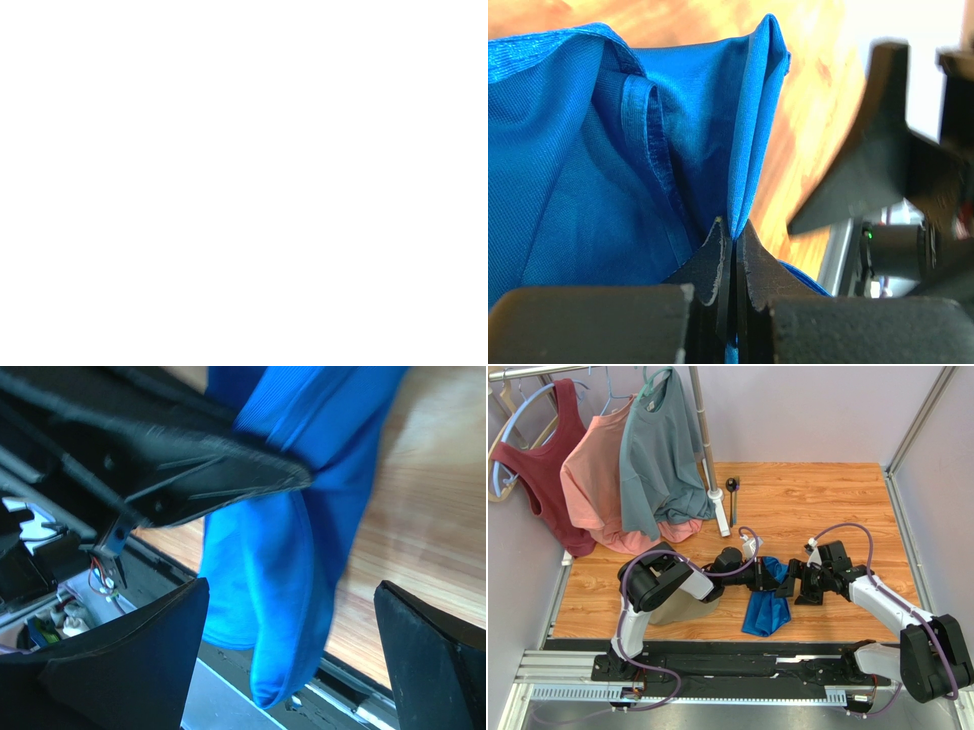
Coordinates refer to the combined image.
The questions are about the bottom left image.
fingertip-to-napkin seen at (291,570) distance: 1.8 cm
